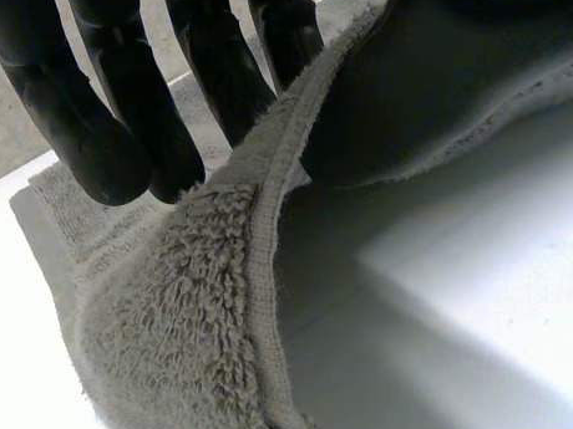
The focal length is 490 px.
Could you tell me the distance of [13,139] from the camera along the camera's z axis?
0.582 metres

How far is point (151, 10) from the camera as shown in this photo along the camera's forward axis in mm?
601

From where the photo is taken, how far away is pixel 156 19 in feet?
1.991

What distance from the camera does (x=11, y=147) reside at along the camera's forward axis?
0.584 meters

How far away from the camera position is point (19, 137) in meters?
0.585
